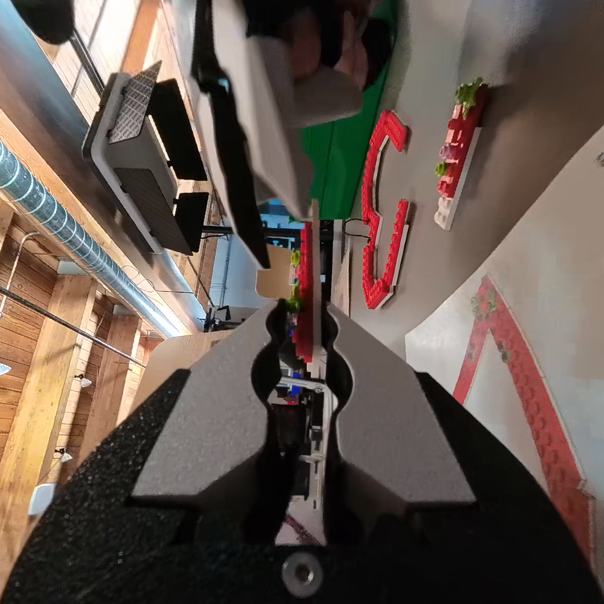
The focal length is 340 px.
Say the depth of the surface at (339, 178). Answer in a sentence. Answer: The surface at (339, 178) sits about 0.52 m away.
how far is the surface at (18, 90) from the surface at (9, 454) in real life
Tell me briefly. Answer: About 2.95 m apart.
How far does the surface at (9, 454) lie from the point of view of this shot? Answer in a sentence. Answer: The depth is 2.96 m.
